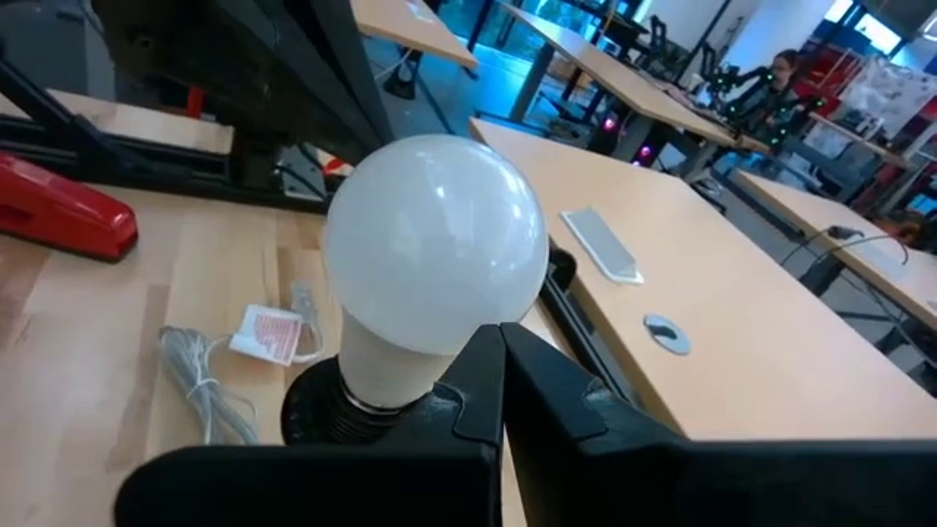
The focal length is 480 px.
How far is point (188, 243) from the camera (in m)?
0.471
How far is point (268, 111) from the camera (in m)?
0.138
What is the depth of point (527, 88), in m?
3.507
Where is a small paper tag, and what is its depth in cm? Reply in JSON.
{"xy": [265, 338], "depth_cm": 40.4}
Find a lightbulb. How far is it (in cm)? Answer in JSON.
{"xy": [437, 248], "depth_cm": 11.1}
